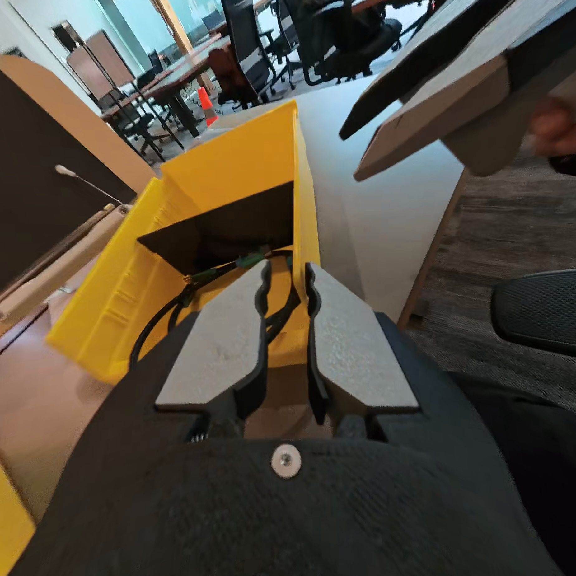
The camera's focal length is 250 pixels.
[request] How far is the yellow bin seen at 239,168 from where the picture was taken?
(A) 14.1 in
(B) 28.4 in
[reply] (A)
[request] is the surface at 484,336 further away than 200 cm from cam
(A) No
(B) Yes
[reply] (A)
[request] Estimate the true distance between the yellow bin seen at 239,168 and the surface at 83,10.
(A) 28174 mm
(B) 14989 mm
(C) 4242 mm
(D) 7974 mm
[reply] (D)
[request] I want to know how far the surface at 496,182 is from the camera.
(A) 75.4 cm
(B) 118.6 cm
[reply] (B)
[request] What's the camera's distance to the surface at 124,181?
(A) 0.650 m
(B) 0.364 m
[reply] (B)
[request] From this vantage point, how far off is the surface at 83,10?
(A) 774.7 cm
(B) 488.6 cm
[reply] (B)
